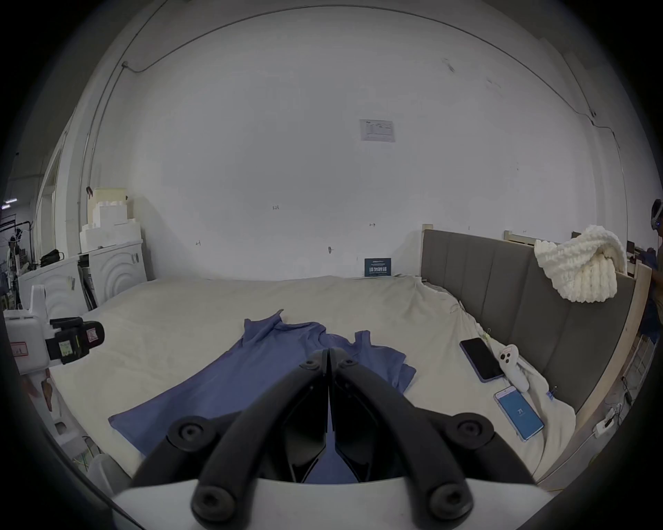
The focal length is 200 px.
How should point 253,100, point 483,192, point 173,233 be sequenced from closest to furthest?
1. point 253,100
2. point 483,192
3. point 173,233

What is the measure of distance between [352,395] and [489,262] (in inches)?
26.96

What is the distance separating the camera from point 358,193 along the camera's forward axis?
1163 millimetres

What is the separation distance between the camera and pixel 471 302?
610 mm

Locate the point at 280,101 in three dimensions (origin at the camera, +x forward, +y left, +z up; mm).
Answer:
(1014, 354, 1129)

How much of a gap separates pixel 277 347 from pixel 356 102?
1.455 meters

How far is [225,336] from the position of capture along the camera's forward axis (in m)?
0.571

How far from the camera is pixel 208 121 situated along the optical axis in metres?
1.032

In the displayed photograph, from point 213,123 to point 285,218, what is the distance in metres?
0.983

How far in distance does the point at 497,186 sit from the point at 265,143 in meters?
1.762

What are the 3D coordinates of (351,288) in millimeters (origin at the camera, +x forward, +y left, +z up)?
(1005, -102, -121)

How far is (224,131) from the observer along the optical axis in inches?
41.76

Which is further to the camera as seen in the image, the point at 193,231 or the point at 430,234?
the point at 193,231

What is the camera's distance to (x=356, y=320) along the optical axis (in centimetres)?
68.3

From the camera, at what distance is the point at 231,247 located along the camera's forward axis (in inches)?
49.16

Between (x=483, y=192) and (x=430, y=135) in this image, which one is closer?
(x=430, y=135)

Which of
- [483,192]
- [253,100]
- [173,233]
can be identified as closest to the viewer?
[253,100]

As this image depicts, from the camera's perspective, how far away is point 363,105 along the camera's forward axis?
101.8 cm

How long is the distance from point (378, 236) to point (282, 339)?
35.43 inches

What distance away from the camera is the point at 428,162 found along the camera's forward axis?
1100 millimetres

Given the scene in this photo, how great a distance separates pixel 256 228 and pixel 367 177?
788mm

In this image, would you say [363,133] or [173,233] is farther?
[173,233]

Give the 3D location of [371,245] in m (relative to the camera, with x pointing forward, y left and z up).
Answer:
(1.234, -0.250, 0.129)
